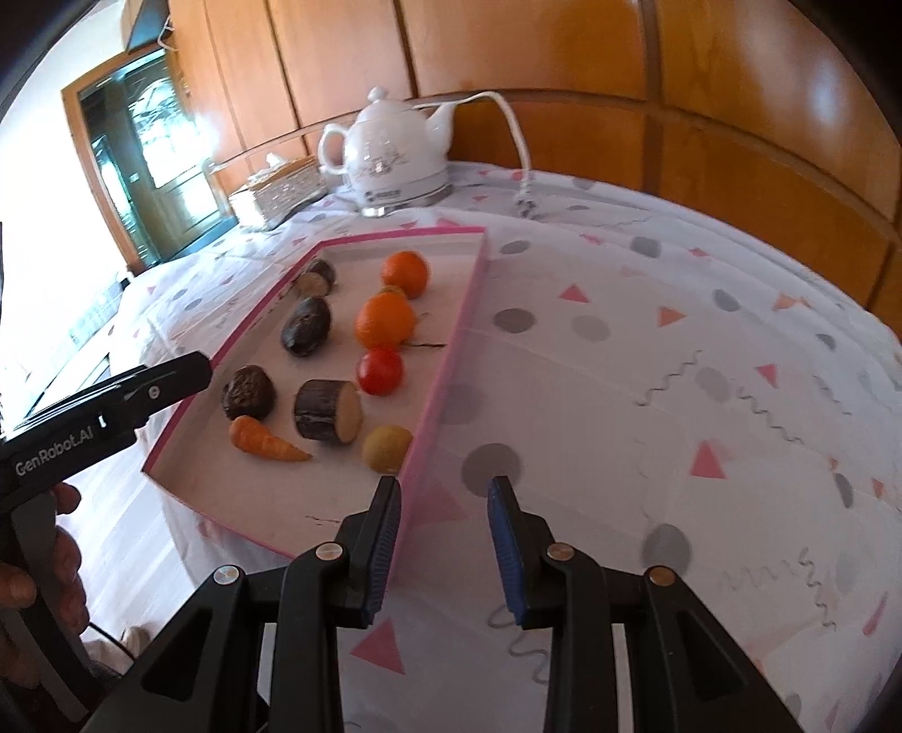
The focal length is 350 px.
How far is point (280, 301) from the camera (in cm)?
29.9
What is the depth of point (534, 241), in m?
0.32
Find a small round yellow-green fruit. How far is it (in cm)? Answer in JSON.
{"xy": [387, 447], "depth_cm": 16.2}
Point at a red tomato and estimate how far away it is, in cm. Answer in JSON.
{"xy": [379, 370], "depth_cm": 20.1}
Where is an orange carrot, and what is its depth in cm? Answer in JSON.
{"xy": [265, 440], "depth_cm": 18.6}
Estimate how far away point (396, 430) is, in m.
0.17
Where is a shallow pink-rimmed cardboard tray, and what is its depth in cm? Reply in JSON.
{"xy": [446, 361], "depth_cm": 18.7}
